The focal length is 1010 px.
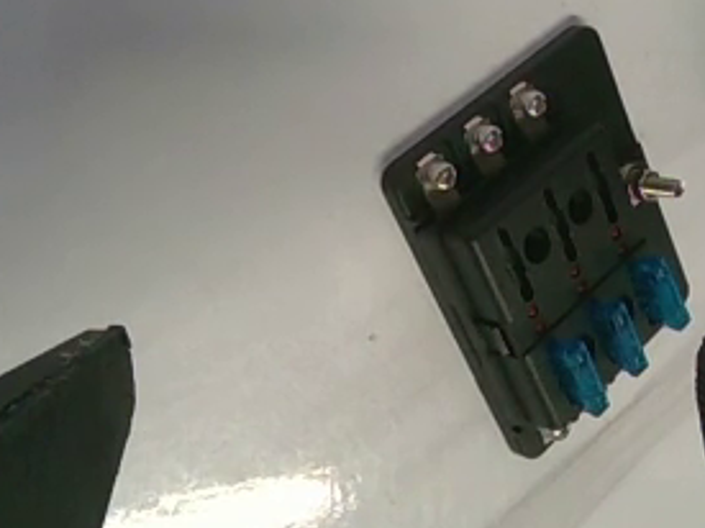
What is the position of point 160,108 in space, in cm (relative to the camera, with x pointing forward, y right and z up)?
(18.8, -3.5, 2.9)

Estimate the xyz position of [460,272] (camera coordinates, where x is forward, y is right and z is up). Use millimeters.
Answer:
(218, 24, -2)

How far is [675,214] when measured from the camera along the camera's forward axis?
10.74 inches

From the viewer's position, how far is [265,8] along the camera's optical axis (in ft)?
0.643

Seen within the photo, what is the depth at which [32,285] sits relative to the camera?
180 mm

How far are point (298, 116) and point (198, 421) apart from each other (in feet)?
0.210

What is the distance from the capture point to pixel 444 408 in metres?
0.237

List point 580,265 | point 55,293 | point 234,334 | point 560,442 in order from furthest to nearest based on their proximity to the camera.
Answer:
point 560,442 → point 580,265 → point 234,334 → point 55,293

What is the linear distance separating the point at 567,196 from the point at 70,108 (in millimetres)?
107

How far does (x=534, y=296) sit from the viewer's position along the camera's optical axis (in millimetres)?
220

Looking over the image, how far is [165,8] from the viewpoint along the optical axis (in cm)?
18.5

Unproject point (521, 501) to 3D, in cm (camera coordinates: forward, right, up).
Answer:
(25.6, 4.3, -6.0)

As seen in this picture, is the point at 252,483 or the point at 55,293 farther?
the point at 252,483

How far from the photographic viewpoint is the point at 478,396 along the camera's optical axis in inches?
9.52

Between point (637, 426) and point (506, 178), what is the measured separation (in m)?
0.096

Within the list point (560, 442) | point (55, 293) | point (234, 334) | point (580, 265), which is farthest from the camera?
point (560, 442)

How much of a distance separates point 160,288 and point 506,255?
0.074 meters

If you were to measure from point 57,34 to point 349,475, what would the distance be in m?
0.112

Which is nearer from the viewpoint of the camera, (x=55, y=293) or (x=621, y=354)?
(x=55, y=293)

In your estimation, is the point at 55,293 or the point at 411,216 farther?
the point at 411,216

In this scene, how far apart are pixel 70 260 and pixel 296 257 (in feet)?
0.152

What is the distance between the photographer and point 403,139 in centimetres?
21.9

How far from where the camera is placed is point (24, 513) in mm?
116
